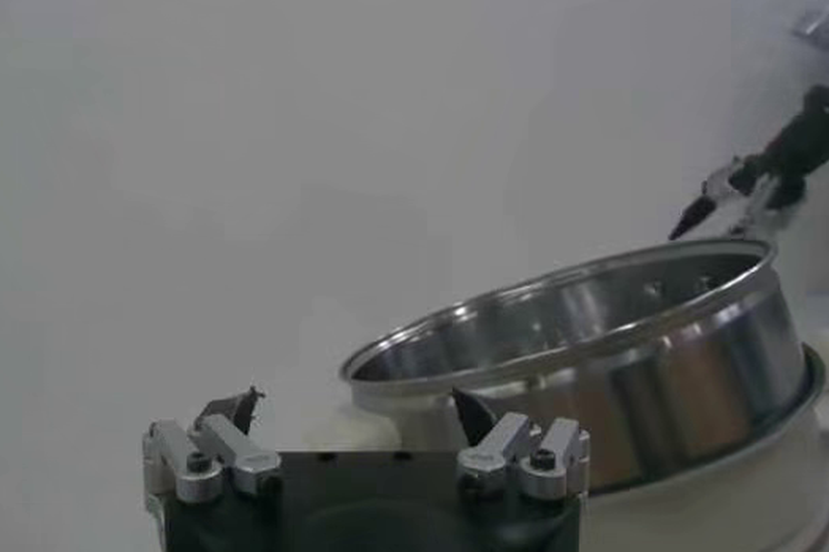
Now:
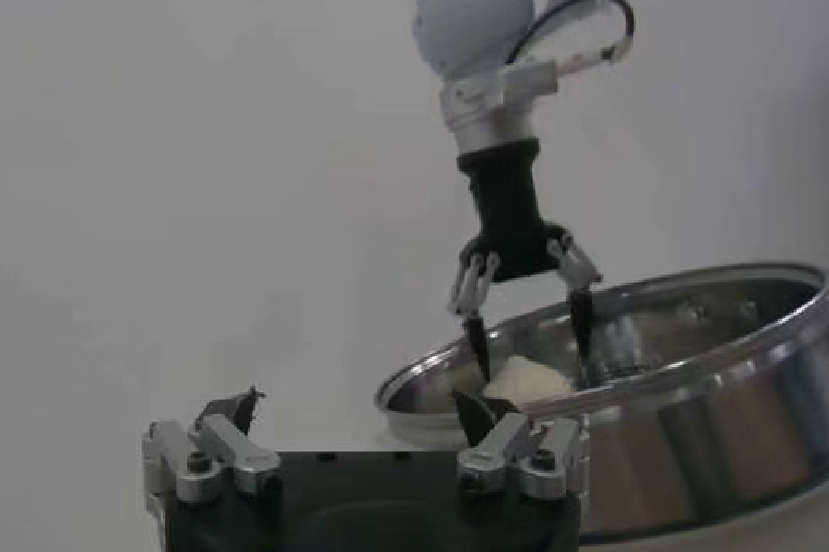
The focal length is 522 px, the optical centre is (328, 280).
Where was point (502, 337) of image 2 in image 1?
[470, 312]
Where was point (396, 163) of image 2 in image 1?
[367, 142]
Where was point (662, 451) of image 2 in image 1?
[613, 411]
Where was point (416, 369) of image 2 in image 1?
[384, 344]
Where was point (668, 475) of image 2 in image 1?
[618, 434]
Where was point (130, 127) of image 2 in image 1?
[95, 99]
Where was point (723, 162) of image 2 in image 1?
[685, 146]
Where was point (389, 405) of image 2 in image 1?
[354, 376]
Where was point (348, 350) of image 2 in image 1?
[318, 328]
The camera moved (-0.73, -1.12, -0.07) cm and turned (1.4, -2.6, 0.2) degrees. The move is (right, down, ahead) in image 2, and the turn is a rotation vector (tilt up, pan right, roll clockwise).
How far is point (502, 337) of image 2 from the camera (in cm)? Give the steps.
In image 1: (470, 312)
Lens distortion: small
With the camera's turn undone = (470, 312) rotated by (-1.4, 2.6, -0.2) degrees = (496, 325)
Disparity in y = 325 - 337 = -12 px
Pixels from centre = 325 - 280 = 45 px
Depth = (focal length · move down - pixels from centre · move ahead) / disparity = (522 · (-1.12) - 45 · (-0.07)) / (-12) = (-584.64 - (-3.15)) / (-12) = -581.49 / (-12) = 48.5 cm
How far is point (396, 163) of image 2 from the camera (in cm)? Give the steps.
In image 1: (367, 142)
Lens distortion: small
With the camera's turn undone = (367, 142) rotated by (-1.4, 2.6, -0.2) degrees = (390, 155)
Disparity in y = 155 - 163 = -8 px, too small to triangulate
Estimated depth ≈ 66.9 cm
